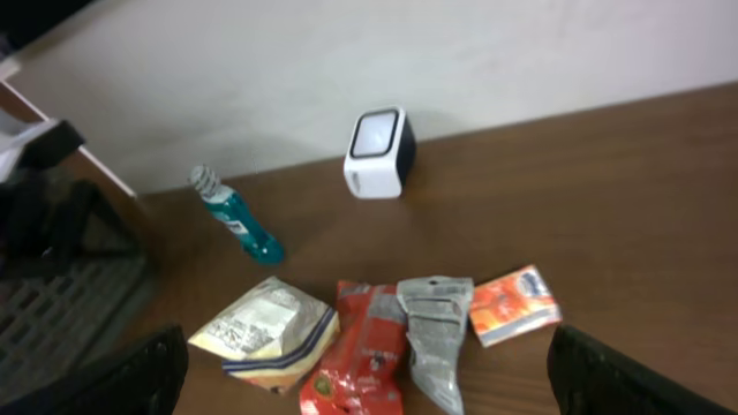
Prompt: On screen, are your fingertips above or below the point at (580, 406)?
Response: In the camera image, the fingertips are above the point at (580, 406).

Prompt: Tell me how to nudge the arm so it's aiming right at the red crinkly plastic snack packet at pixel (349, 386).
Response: 1.5 centimetres to the left and 21.2 centimetres down in the gripper's own frame.

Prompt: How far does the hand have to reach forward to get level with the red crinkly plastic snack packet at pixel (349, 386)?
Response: Roughly 16.2 centimetres.

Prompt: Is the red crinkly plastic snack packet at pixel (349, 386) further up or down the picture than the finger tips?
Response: The red crinkly plastic snack packet at pixel (349, 386) is further down in the picture.

